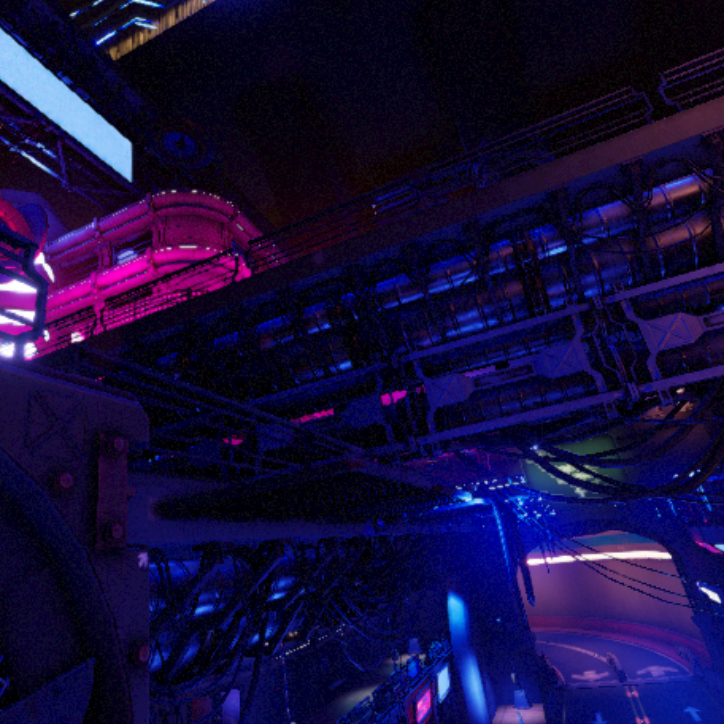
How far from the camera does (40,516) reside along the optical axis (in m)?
2.59

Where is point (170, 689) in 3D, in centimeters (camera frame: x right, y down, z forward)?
(-259, 437, 688)

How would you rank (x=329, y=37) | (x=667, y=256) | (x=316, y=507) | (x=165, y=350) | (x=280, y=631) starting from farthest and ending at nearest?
(x=329, y=37), (x=165, y=350), (x=667, y=256), (x=280, y=631), (x=316, y=507)

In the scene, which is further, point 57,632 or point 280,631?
point 280,631

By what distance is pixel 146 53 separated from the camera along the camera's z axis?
64.5 meters

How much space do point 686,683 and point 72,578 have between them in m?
50.7

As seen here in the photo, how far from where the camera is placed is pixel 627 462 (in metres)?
11.6

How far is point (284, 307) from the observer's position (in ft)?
47.3

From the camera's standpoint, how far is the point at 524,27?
61.8 metres

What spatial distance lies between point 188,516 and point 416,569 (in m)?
14.3

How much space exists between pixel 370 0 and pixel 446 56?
34.6 ft

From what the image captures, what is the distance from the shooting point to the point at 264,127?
64.0m

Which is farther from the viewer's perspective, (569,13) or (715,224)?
(569,13)

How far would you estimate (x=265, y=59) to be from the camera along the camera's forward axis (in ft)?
195

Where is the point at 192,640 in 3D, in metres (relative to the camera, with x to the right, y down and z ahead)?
(-2.53, 4.11, 7.59)

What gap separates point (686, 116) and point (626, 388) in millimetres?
5784

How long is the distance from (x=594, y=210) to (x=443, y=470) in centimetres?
3047

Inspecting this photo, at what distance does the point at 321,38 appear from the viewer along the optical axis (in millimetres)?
58142

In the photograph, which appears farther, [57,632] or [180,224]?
[180,224]

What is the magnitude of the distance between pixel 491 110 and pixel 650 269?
54.8 meters

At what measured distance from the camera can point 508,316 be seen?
1344cm

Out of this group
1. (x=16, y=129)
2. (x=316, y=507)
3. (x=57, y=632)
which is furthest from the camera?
(x=16, y=129)

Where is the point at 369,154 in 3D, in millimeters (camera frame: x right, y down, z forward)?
(884, -31967, 76726)
